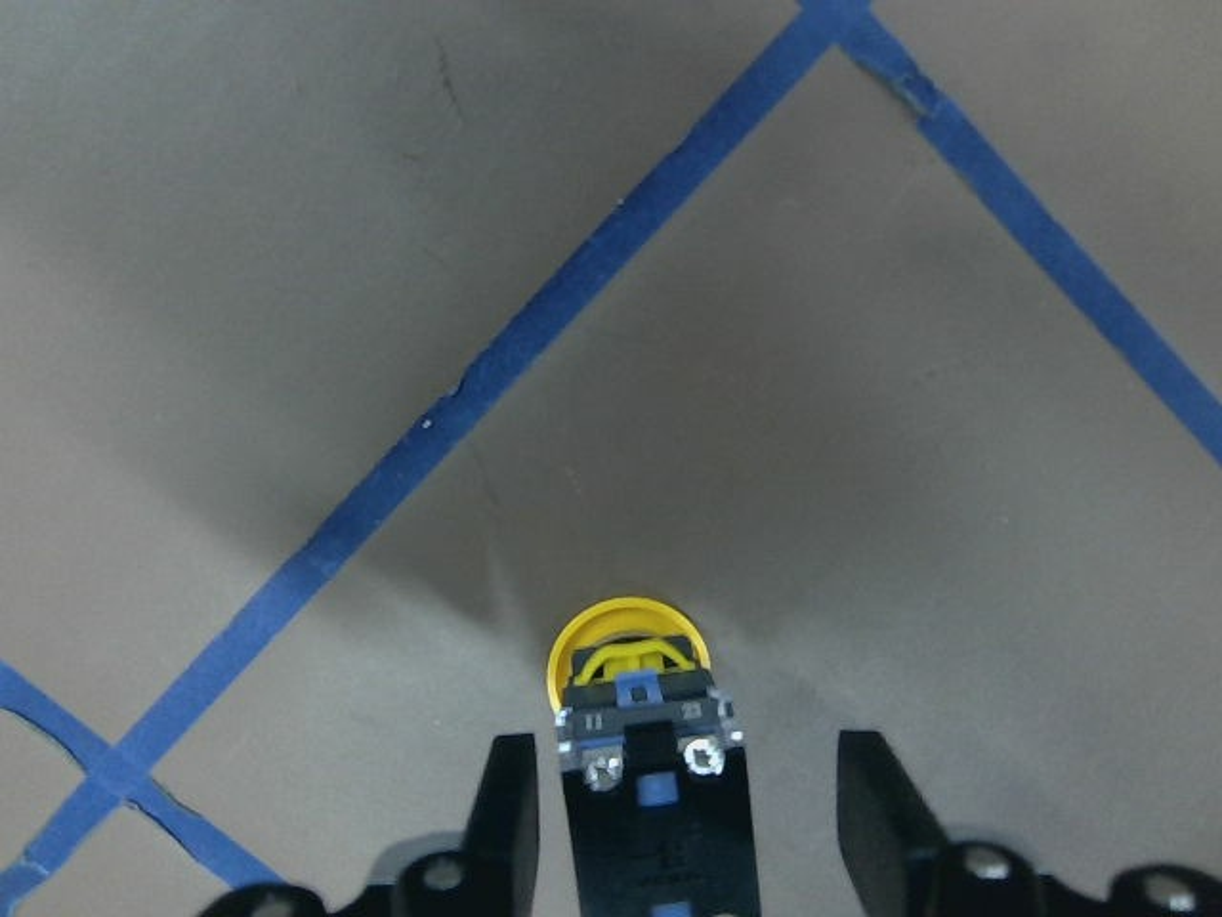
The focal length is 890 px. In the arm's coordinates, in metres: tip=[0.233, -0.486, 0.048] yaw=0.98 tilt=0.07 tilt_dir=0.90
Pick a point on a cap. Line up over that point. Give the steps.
Cap: pixel (623, 640)
Where the gripper would land: (685, 779)
Error right in the image ≈ -0.008 m
Error up in the image ≈ 0.016 m
Image right, in the arm's axes = (cos(yaw), sin(yaw)) = (cos(0.98), sin(0.98)) = (0.557, 0.830)
Image up, in the arm's axes = (-sin(yaw), cos(yaw)) = (-0.830, 0.557)
Move = error right × image right + error up × image up = -0.008 × (0.557, 0.830) + 0.016 × (-0.830, 0.557) = (-0.018, 0.002) m
New position = tip + move = (0.233, -0.486) + (-0.018, 0.002) = (0.215, -0.484) m
Distance to move = √((-0.018)² + 0.002²) = 0.018 m
Lined up before the move (within 0.02 m)? 0.018 < 0.02, so yes
